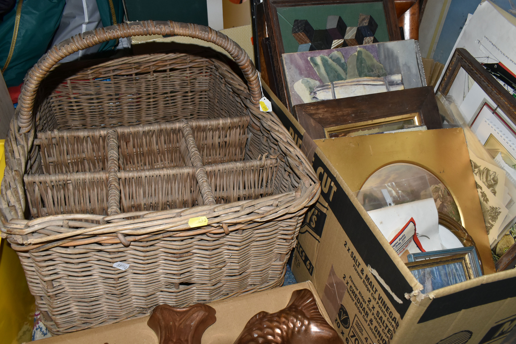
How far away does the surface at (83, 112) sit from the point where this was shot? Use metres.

1.060 metres

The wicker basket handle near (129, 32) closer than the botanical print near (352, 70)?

yes

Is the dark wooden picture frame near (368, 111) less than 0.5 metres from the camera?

no

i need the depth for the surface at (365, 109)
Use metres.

0.921 metres

